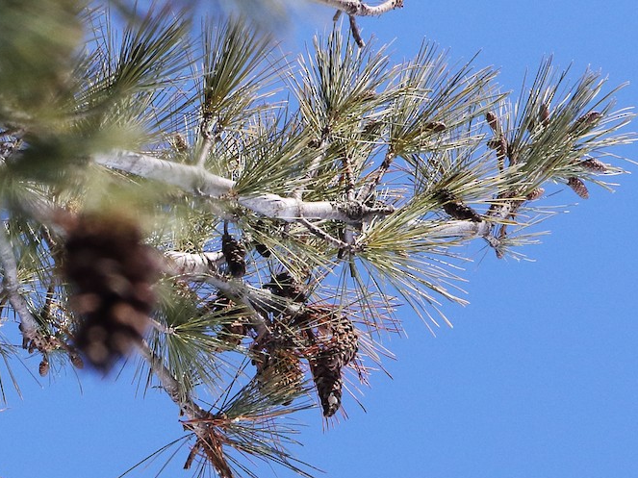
Range to the small pine cone seen at (108, 287), in cm? Leave out the unit.
83
What's the distance from my viewpoint to the spot at (80, 243), in cm? Leave out the unit.
83
What depth does the camera see the spot at (257, 399) at, in cm? Leave out the unit.
133
From the camera, how far is the spot at (316, 108), in cm? Leave out the unit.
136
Give me the range from the camera to the spot at (265, 394). I need it in cm. Leave out the unit.
134
Please estimate how far the small pine cone seen at (108, 287) lies from the spot at (265, 394). I need it in cm. Leave out the unit.
53
